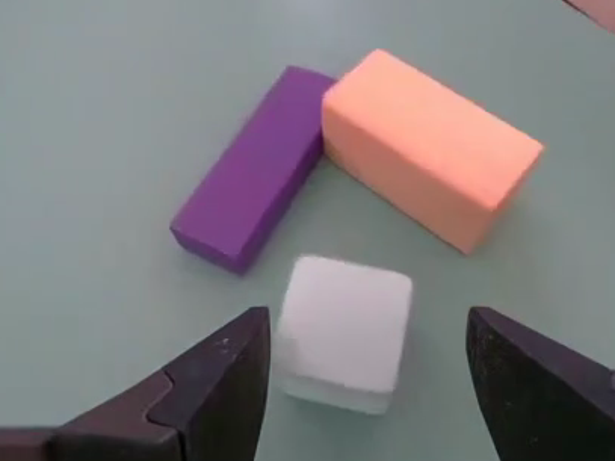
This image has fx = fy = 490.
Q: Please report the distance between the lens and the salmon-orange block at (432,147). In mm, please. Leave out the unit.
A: 136
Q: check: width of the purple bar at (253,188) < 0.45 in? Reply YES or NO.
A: NO.
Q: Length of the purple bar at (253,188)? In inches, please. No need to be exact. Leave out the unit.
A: 3
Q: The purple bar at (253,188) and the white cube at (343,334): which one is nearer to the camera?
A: white cube
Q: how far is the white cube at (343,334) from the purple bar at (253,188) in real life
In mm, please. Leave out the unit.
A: 60
